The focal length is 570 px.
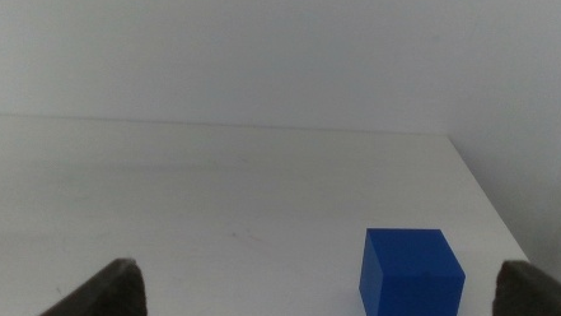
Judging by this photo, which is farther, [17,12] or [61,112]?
[61,112]

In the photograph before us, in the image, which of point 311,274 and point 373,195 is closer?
point 311,274

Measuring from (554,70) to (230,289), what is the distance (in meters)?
0.446

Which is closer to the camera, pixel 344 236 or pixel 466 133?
pixel 344 236

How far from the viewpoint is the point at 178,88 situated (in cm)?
63.8

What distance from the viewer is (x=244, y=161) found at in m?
0.579

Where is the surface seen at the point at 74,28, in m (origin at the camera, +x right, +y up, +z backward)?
(-0.218, 0.137, -0.610)

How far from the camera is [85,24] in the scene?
0.608 meters

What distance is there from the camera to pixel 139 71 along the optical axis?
24.81 inches

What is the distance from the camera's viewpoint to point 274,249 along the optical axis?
1.456ft

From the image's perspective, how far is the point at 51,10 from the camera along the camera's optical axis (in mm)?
602

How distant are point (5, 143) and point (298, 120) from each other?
1.009 feet

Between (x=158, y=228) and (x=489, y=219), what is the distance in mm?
280

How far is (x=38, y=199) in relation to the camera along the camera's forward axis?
491mm

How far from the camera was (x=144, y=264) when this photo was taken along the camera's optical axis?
16.41 inches

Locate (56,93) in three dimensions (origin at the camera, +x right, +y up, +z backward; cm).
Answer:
(-24.9, 7.2, -64.2)

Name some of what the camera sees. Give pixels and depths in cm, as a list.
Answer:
- blue cube [410, 286]: 33.6 cm

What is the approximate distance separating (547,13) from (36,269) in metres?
0.542
